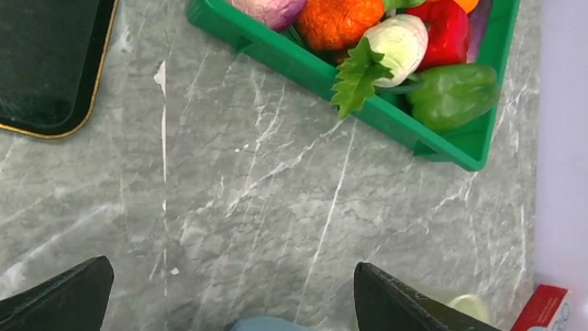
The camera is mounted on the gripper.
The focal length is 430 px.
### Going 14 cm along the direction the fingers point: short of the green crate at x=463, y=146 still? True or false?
true

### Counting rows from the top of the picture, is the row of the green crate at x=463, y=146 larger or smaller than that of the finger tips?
smaller

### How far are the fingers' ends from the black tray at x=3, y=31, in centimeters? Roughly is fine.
about 26 cm

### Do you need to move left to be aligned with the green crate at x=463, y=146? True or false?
false

